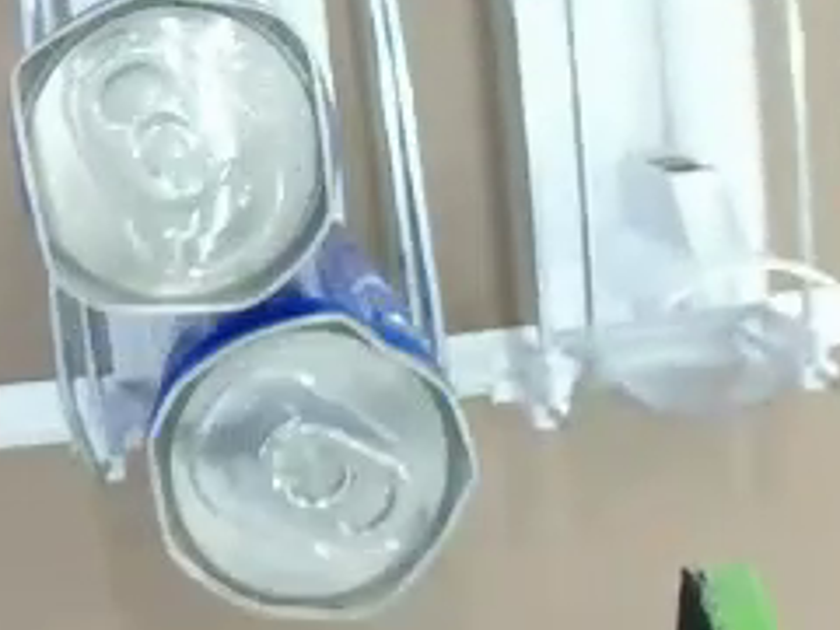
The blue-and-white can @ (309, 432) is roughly 5.1 centimeters across.
